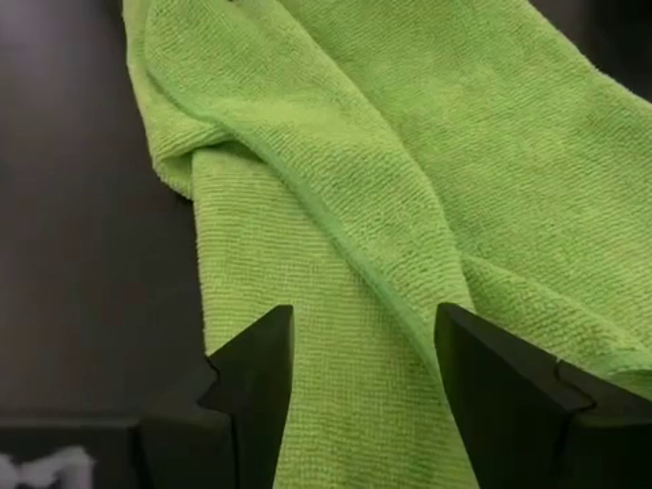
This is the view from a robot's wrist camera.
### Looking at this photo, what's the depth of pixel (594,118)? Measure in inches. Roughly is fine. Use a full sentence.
The camera sees pixel (594,118) at a depth of 7 in.

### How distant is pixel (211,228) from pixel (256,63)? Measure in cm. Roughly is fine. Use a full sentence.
From pixel (256,63) to pixel (211,228) it is 8 cm.

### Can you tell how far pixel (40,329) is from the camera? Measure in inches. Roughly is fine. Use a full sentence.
Along the camera's viewing axis, pixel (40,329) is 7 in out.

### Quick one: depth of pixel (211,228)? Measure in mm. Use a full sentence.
Pixel (211,228) appears at a camera distance of 166 mm.

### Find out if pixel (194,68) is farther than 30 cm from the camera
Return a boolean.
False

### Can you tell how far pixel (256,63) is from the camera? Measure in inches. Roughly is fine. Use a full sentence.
Pixel (256,63) appears at a camera distance of 7 in.

